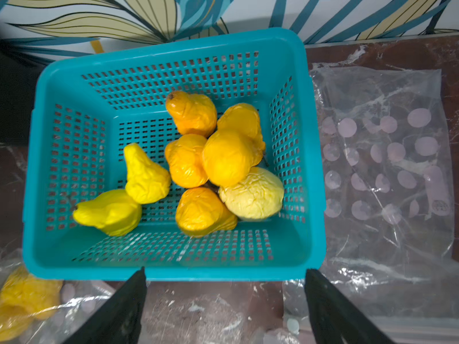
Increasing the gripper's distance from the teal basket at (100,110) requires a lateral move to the right.
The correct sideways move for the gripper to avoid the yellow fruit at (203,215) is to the right.
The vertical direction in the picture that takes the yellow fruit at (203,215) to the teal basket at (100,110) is up.
